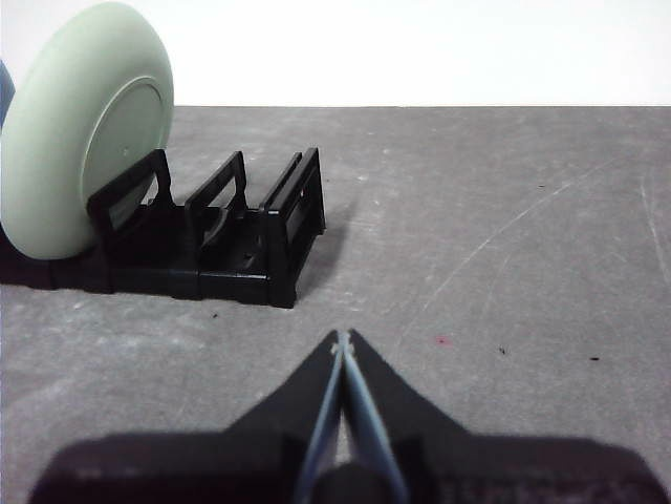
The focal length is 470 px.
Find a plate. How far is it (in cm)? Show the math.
Position in the image: (89, 112)
Edges: (5, 230), (153, 31)
Size in the image = sqrt((153 - 5)^2 + (230 - 31)^2) = 248 px
True size ≈ 17.2 cm
Depth = focal length * true size / size in the image = 470 * 17.2 / 248 = 32.6 cm
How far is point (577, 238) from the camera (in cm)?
39.9
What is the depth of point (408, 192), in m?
0.49
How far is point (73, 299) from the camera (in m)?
0.36
